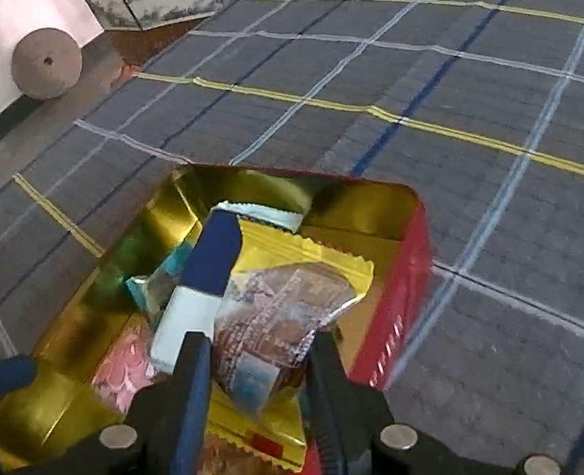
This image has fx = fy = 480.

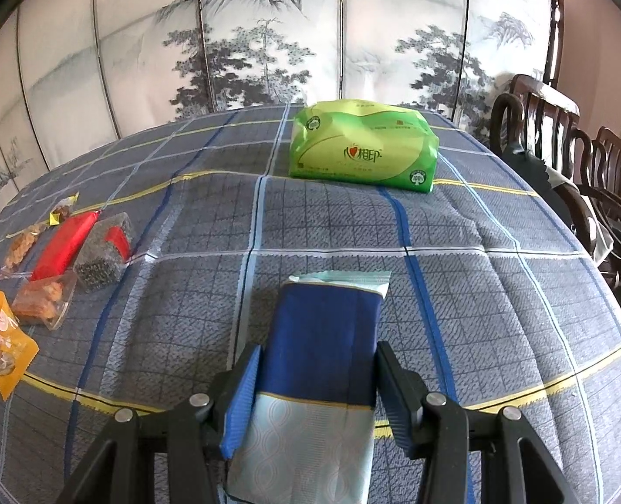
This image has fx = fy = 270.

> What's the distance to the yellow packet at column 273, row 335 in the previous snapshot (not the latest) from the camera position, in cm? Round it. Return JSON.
{"answer_cm": 11}
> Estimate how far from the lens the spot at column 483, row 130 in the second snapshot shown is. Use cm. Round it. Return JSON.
{"answer_cm": 97}
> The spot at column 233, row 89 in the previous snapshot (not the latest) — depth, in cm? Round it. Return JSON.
{"answer_cm": 49}
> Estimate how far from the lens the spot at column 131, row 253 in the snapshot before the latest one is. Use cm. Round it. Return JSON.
{"answer_cm": 30}
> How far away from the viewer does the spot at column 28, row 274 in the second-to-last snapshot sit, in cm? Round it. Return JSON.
{"answer_cm": 39}
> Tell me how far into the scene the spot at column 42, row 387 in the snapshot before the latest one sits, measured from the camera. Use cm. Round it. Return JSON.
{"answer_cm": 25}
